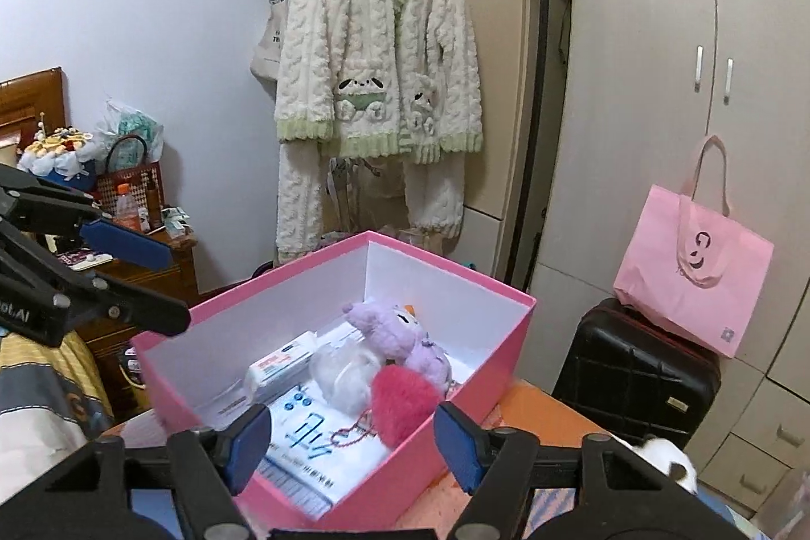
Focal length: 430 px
which of the pink tote bag located at [692, 270] and the pink box located at [477, 316] does the camera see from farther away
Answer in JSON. Answer: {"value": "pink tote bag"}
Give an estimate of the overall length of the purple plush located at [391, 329]. Answer in inches. Round it. Answer in JSON. Answer: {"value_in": 4}
Estimate how far from the lens the pink fluffy ball located at [404, 399] is. Answer in inches. Round it. Answer in JSON. Answer: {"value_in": 12}
What's the depth of the purple plush located at [391, 329] in this frame in inches? Round it. Answer in JSON. Answer: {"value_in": 14}
